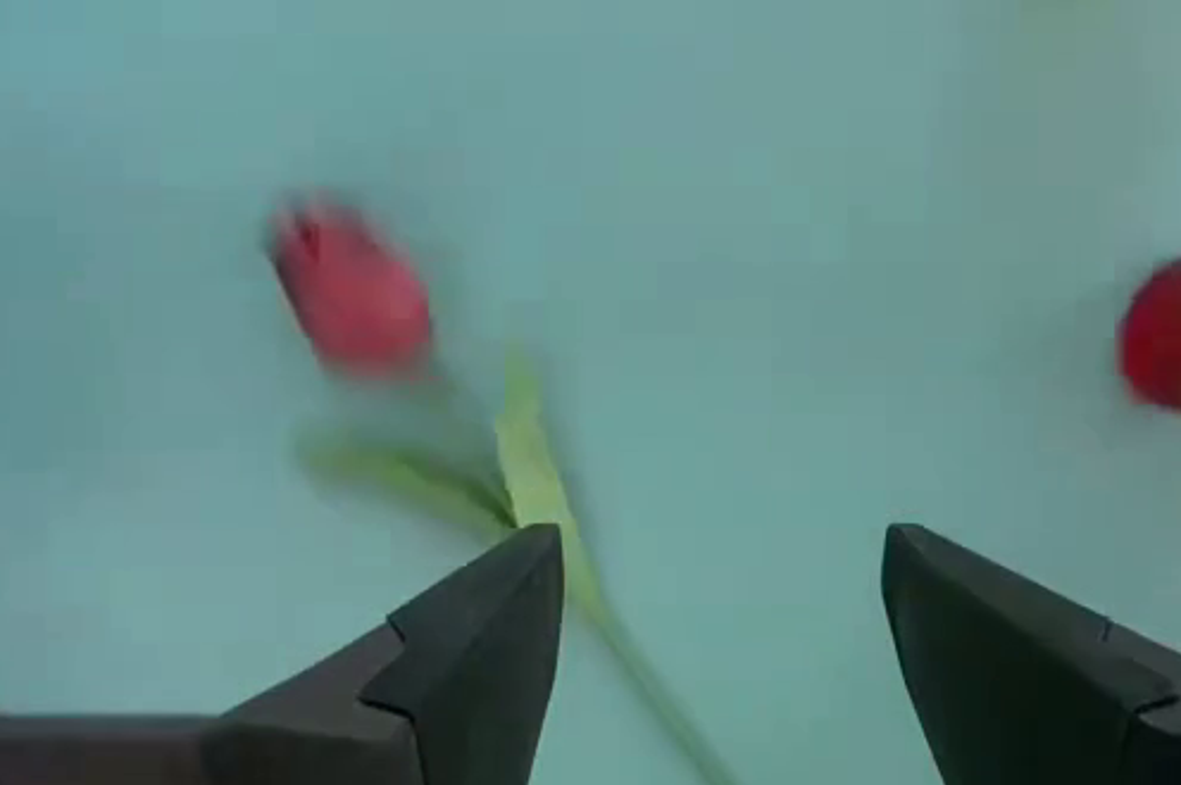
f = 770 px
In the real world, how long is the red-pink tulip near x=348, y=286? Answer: About 2.2 inches, I think.
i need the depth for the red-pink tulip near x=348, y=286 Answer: Depth: 8.2 inches.
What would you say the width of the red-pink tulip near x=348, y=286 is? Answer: Roughly 1.3 inches.
